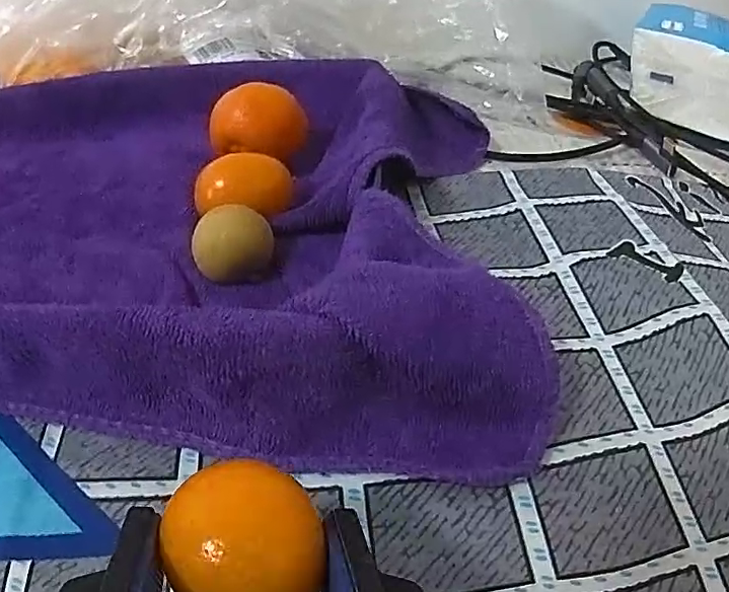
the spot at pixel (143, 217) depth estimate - 0.243 m
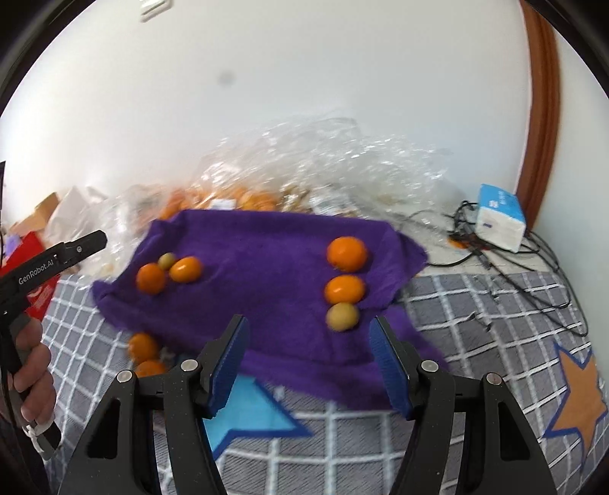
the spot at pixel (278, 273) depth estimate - 0.273 m
